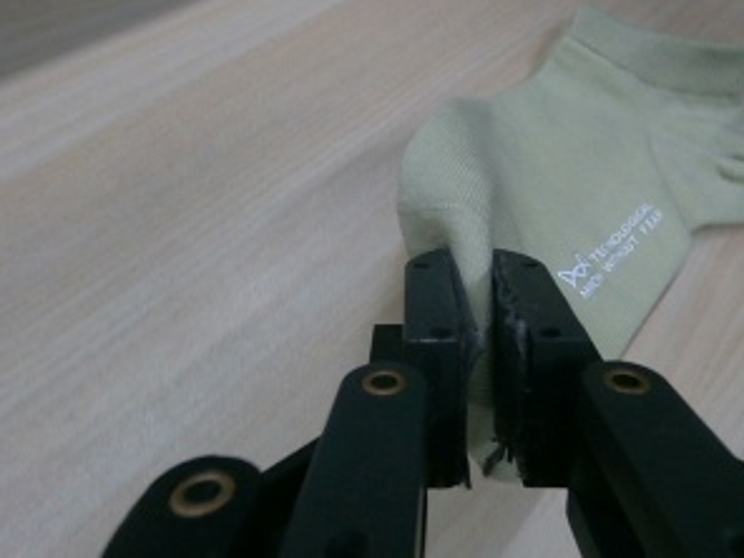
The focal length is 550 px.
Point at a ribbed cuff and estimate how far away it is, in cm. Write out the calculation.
Pixel: (684, 64)
Edge pixels: (649, 81), (662, 35)
Size in the image = √((662 - 649)² + (81 - 35)²) = 48 px
Physical size ≈ 1.7 cm
Distance = focal length · physical size / size in the image = 550 · 1.7 / 48 = 19.5 cm
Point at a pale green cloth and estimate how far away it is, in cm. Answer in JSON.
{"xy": [574, 172], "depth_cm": 17.2}
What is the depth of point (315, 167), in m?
0.161
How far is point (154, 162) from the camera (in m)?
0.150
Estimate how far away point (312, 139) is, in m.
0.165
